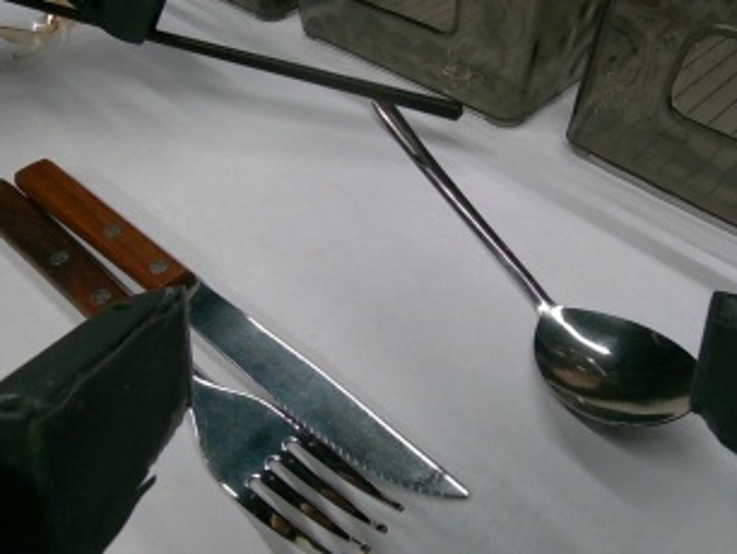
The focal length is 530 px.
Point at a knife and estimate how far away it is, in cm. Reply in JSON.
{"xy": [314, 401], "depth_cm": 14.6}
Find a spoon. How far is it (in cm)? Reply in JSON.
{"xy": [615, 369], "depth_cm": 14.0}
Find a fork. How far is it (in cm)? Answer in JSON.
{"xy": [258, 446], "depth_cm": 13.7}
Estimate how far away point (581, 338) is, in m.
0.150
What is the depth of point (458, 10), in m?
0.212
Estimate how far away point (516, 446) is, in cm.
13.6
